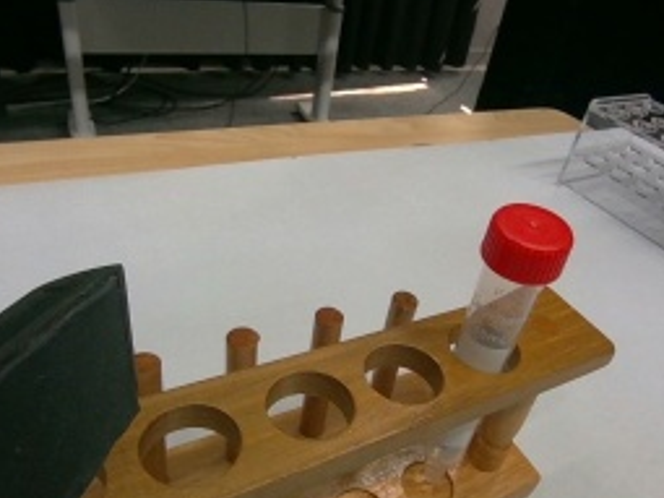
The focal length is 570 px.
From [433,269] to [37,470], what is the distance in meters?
0.30

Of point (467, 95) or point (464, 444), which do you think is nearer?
point (464, 444)

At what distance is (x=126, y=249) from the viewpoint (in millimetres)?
321

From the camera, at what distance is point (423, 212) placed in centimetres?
39.9

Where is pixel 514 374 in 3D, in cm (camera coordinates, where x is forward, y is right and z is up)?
(16.4, 5.4, -3.7)

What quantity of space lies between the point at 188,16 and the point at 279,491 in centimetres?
170.2

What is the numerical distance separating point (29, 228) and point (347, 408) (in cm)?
25.1

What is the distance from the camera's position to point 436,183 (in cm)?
43.5

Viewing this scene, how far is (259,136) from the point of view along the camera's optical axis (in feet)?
1.65

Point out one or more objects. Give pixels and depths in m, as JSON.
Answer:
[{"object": "wooden rack", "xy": [326, 462], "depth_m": 0.132}]

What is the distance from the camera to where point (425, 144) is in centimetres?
54.2

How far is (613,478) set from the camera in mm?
239

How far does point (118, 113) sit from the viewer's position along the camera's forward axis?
5.979ft

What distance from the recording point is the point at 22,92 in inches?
73.67

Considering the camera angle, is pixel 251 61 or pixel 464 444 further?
pixel 251 61

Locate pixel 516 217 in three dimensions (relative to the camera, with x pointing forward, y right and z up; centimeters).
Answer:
(14.1, 4.7, 0.8)

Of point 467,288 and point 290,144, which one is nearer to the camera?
point 467,288

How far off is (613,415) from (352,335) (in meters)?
0.13
